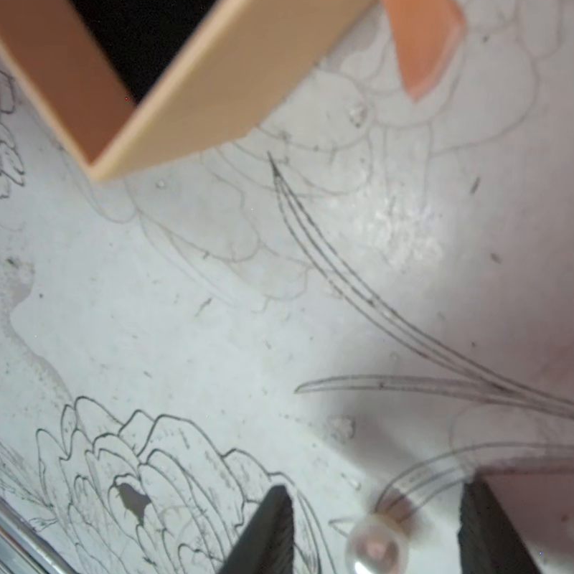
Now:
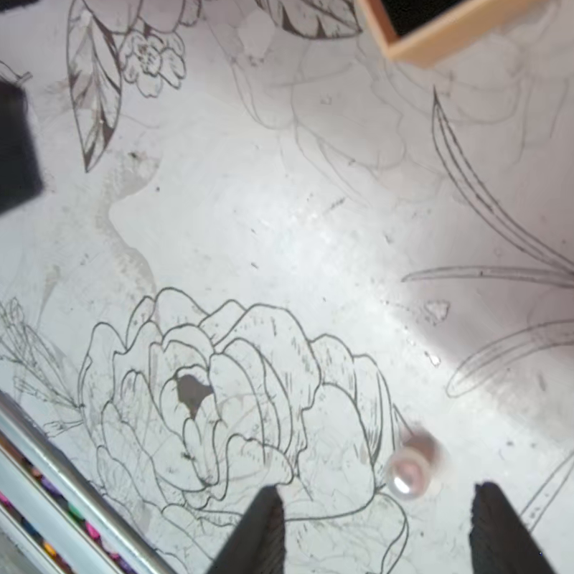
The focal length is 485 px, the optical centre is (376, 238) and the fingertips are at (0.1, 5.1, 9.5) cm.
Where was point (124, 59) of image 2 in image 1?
out of view
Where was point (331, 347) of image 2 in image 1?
[244, 463]
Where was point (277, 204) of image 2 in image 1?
[148, 307]
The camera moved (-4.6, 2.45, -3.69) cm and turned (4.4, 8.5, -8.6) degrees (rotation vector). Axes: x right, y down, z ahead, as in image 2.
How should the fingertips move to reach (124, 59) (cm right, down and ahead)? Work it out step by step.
Match in image 1: out of view, so can't triangulate
Depth ≈ 15.3 cm
Right of the camera ≈ -8.0 cm
Down from the camera ≈ -5.3 cm
Offset = (right, down, depth) − fingertips = (-8.0, -5.3, 15.3) − (0.1, 5.1, 9.5) = (-8.1, -10.4, 5.8) cm
Would the fingertips close on that exact spot? no
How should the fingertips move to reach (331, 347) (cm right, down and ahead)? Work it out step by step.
Match in image 1: (244, 463)
Lens distortion: small
Without the rotation = (244, 463) rotated by (-4.4, -8.5, 8.6) degrees = (116, 495)
Parallax in x = 116 − 331 = -215 px
Pixels from centre = 116 − 376 = -260 px
Depth = (focal length × move right − pixels from centre × move ahead) ÷ parallax = (485 × (-4.6) − (-260) × (-3.69)) ÷ (-215) = (-2231 − 959.4) ÷ (-215) = -3190.4 ÷ (-215) = 14.8 cm
Right of the camera ≈ -1.4 cm
Down from the camera ≈ 3.1 cm
Offset = (right, down, depth) − fingertips = (-1.4, 3.1, 14.8) − (0.1, 5.1, 9.5) = (-1.5, -2.0, 5.3) cm
Would the fingertips close on that exact spot? no
